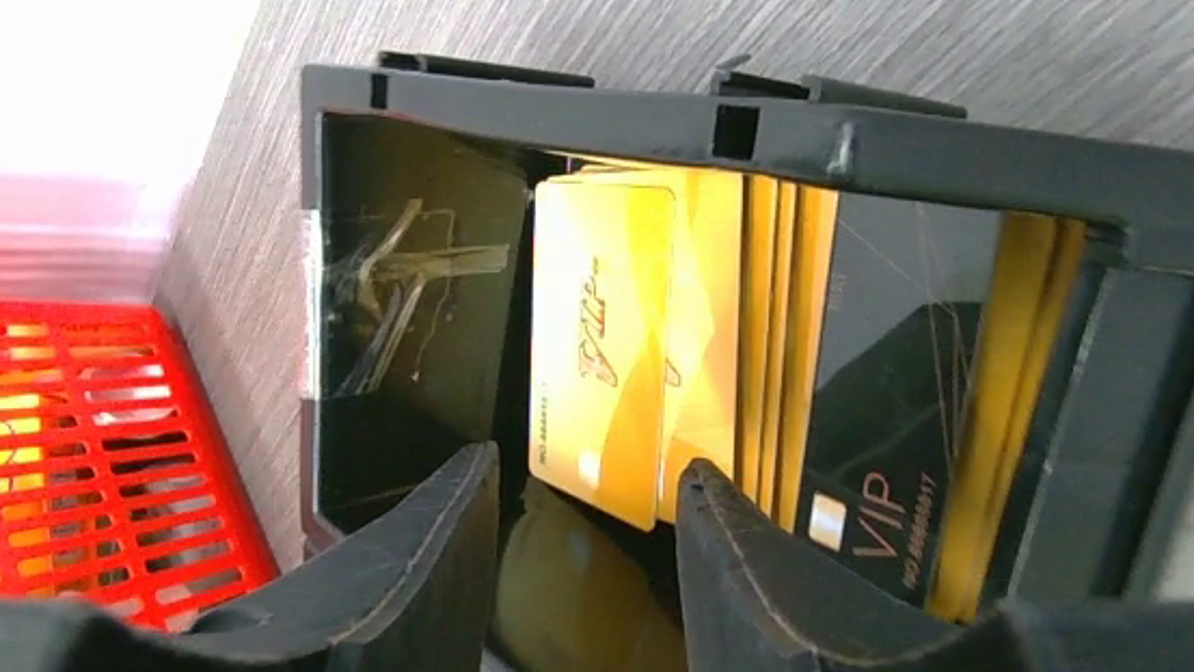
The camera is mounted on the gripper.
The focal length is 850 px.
Whats the length of the gold card at pixel (603,234)
A: 8.5 cm
B: 3.9 cm

A

Depth estimate for the gold card at pixel (603,234), please.
A: 131.9 cm
B: 21.7 cm
C: 39.6 cm
D: 72.3 cm

B

